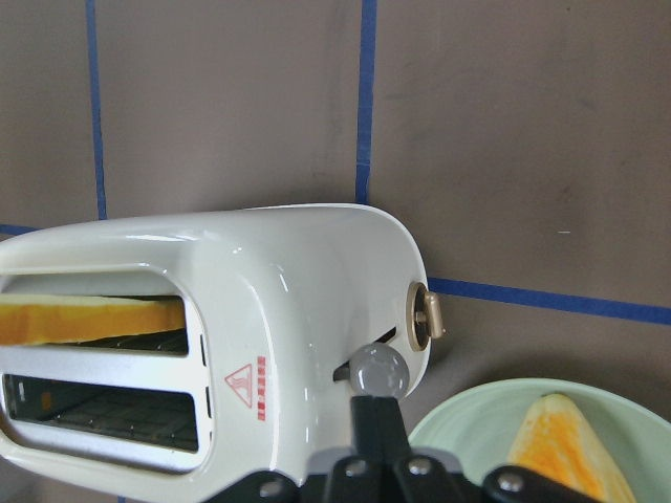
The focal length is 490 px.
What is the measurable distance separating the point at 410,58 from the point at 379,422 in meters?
0.236

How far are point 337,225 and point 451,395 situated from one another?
16.2 cm

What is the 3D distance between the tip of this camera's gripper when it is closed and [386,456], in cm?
3.9

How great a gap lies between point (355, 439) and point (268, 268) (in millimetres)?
73

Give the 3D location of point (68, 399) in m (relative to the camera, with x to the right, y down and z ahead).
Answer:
(-0.155, 0.085, 0.280)

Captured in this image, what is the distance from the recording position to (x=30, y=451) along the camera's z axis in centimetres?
24.7

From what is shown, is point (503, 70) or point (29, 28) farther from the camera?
point (29, 28)

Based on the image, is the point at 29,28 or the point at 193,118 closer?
the point at 193,118

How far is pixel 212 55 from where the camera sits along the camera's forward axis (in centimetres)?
35.7

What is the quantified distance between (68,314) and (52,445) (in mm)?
115

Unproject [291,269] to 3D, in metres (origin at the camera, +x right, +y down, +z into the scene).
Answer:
(-0.017, 0.007, 0.182)

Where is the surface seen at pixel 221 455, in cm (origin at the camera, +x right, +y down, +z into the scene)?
(-4.6, 8.2, 19.5)

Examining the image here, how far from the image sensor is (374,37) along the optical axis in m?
0.307

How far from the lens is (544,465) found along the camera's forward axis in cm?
27.0

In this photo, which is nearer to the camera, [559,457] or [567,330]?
[559,457]

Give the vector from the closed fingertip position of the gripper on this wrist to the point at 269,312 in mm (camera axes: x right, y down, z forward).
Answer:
(-36, -35, 17)

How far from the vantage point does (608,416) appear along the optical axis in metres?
0.281

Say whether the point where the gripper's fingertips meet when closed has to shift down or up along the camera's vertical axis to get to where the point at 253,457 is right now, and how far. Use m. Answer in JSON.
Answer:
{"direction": "down", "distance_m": 0.022}

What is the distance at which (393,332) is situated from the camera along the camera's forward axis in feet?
0.801

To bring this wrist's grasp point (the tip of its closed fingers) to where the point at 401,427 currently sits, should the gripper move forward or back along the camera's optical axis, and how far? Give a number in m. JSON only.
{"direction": "back", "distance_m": 0.025}

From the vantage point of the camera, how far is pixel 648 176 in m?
0.261

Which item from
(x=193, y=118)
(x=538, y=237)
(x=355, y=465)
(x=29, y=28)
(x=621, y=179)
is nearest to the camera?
(x=355, y=465)

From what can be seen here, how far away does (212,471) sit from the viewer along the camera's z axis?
199 millimetres

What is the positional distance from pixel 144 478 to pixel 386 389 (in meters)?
0.118

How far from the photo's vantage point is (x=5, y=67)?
1.475 ft

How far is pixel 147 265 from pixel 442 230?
18.4 centimetres

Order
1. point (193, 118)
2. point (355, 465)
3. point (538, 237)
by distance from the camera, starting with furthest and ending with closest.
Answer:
point (193, 118), point (538, 237), point (355, 465)
